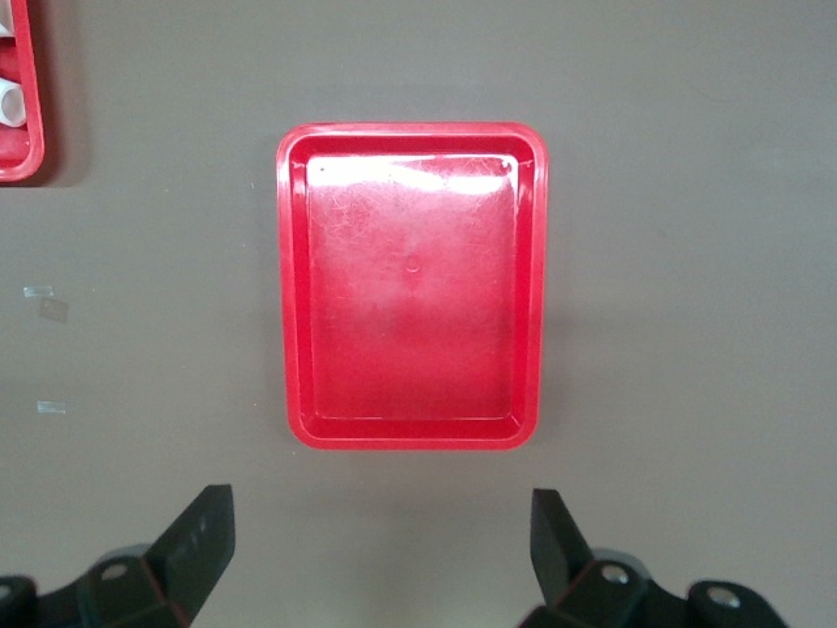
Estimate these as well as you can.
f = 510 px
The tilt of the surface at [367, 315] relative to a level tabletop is 0 deg.
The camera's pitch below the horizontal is 80 deg.
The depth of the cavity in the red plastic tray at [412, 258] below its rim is 3.0 cm.
